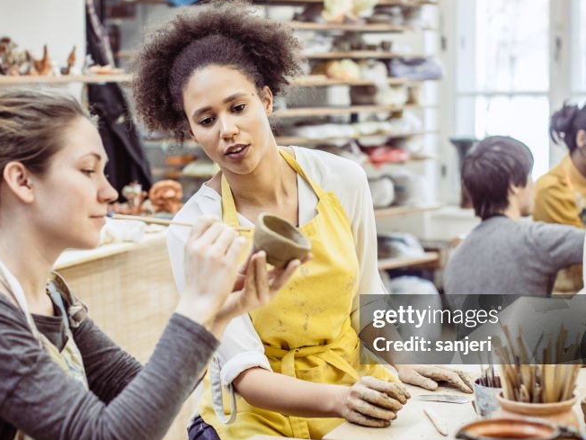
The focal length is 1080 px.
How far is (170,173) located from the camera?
5517 millimetres

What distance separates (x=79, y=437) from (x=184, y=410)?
2.74 meters

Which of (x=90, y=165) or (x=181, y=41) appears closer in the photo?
(x=90, y=165)

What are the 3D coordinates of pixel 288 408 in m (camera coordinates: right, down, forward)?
(-0.01, 0.38, 2.18)

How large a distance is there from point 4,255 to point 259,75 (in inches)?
37.4

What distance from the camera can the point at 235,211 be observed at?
240cm

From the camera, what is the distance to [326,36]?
589 centimetres

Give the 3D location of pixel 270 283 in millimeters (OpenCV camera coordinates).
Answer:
(-38, 105, 1780)

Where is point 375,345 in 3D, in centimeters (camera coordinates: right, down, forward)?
(19, 28, 245)

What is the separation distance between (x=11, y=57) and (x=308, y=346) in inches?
92.6

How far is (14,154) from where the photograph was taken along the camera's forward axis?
5.49ft

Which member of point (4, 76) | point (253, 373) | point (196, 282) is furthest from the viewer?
point (4, 76)

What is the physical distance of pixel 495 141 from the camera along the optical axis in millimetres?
3708

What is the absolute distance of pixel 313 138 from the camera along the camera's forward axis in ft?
18.4

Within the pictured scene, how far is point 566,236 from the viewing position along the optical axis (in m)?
3.48

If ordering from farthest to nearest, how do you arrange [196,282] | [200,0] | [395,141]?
[395,141], [200,0], [196,282]

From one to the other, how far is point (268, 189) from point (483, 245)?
141 centimetres

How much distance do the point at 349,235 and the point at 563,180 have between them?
2151 mm

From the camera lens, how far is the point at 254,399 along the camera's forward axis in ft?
7.26

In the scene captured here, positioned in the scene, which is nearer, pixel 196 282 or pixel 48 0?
pixel 196 282

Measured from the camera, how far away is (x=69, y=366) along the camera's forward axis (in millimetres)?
1762

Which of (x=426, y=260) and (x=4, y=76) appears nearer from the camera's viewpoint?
(x=4, y=76)

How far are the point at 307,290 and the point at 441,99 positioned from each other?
5033mm
